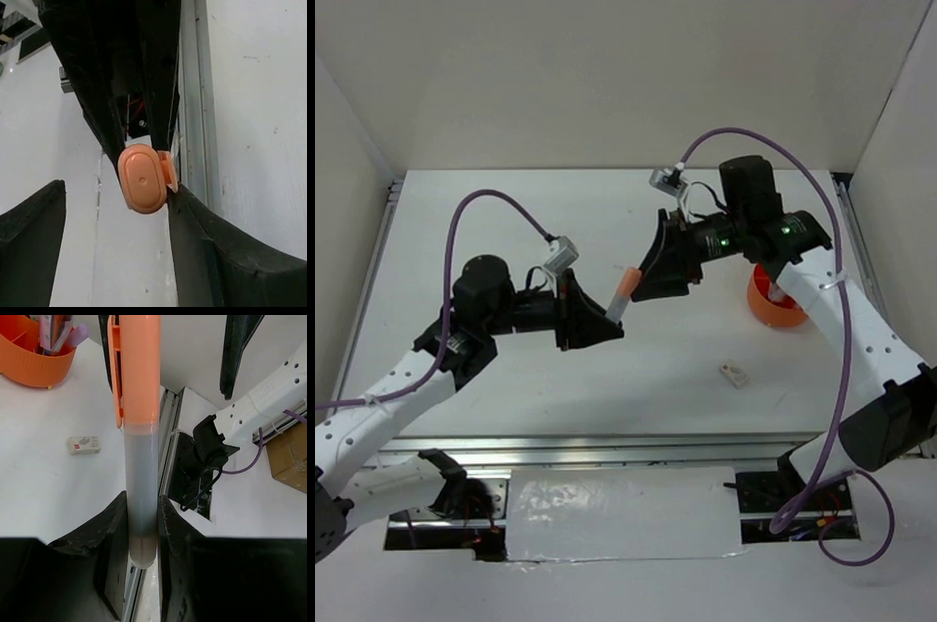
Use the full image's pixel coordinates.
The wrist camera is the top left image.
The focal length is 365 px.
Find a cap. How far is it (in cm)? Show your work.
Location: (142, 179)
Edge pixels: (141, 144), (155, 212)
Apparent span = √((155 - 141)² + (212 - 144)²) = 69 px
Actual span ≈ 2.4 cm
Depth = focal length × actual span / apparent span = 365 × 2.4 / 69 = 12.7 cm
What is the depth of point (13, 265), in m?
0.085
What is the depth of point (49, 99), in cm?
81.7
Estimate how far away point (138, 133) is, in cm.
60.3
